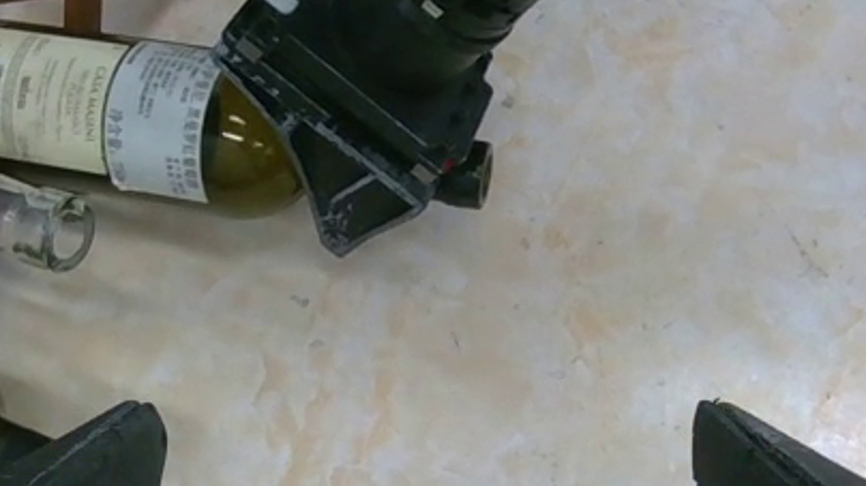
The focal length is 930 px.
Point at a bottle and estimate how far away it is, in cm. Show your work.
Position in the image: (101, 114)
Endpoints: (111, 189), (136, 44)
Span in pixels = √((136 - 111)² + (189 - 44)²) = 147 px
Physical span ≈ 6.4 cm
Distance from the camera = focal length × physical span / span in pixels = 930 × 6.4 / 147 = 40.5 cm
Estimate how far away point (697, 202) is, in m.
0.460
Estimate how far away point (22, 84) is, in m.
0.402
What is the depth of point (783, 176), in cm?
45.9
